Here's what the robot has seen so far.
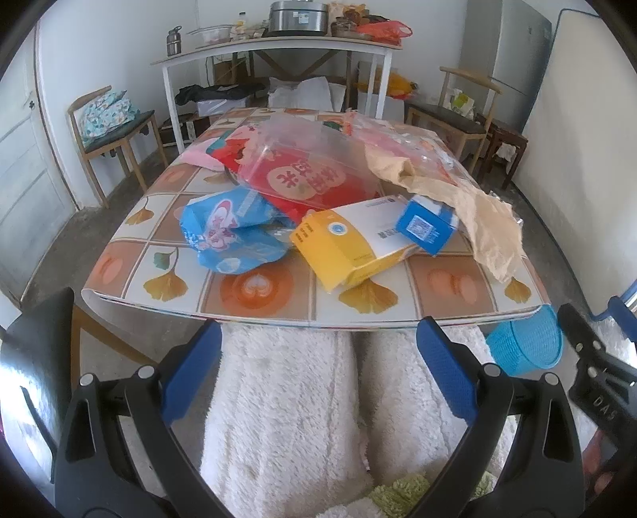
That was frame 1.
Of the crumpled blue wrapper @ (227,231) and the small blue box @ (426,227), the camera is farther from the crumpled blue wrapper.
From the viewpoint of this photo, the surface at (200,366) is 3.2 inches away.
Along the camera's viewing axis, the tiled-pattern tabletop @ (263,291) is 8.4 inches out.
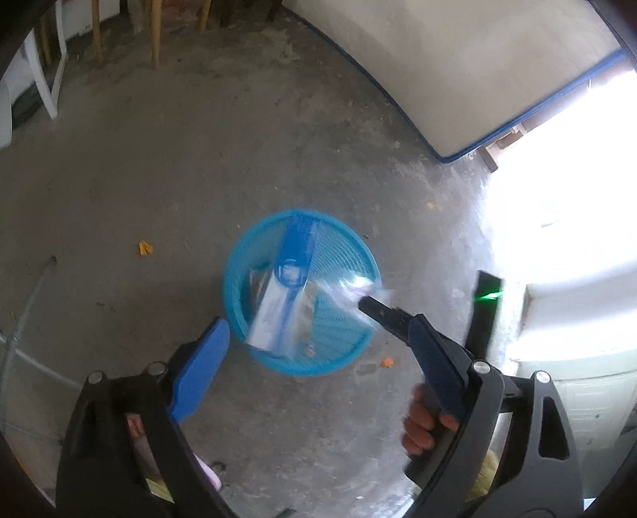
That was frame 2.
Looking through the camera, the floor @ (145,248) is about 17.8 inches away.
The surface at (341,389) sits 21.9 inches from the camera.
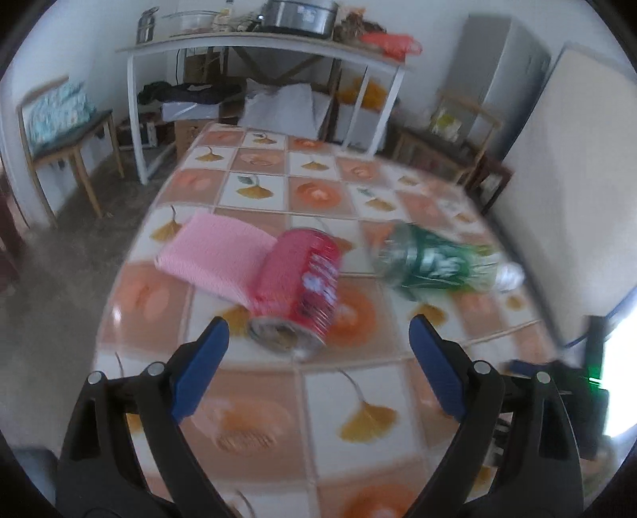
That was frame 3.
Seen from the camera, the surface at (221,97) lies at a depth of 35.3 inches.
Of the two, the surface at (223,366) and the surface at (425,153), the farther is the surface at (425,153).
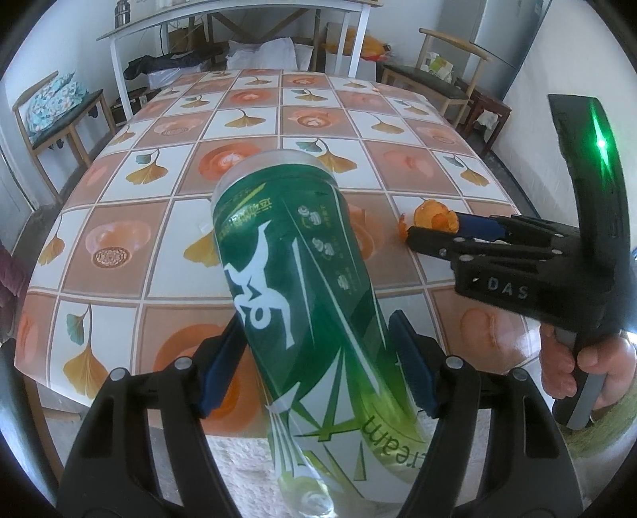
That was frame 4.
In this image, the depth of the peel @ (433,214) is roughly 6.5 inches.
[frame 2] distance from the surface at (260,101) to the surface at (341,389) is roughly 34.7 inches
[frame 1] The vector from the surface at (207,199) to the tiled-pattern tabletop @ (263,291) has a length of 4.4 inches.
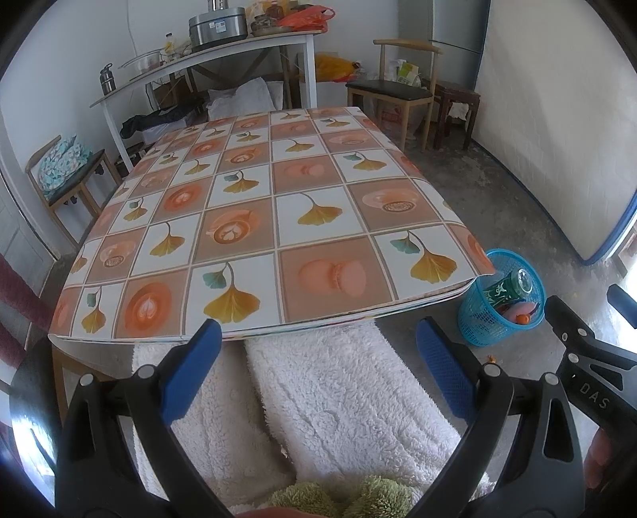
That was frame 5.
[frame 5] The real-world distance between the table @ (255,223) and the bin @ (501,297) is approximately 22.0 inches.
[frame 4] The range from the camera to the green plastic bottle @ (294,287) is 3.5 inches.
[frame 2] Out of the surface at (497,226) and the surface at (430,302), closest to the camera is the surface at (430,302).
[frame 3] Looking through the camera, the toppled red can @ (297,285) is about 6.4 inches away.
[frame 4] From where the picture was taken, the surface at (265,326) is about 3.4 inches away.
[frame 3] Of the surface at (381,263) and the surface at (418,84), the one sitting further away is the surface at (418,84).
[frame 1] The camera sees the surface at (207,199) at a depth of 9.0 inches.
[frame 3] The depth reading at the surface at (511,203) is 56.7 inches.
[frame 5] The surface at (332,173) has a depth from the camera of 13.5 inches.
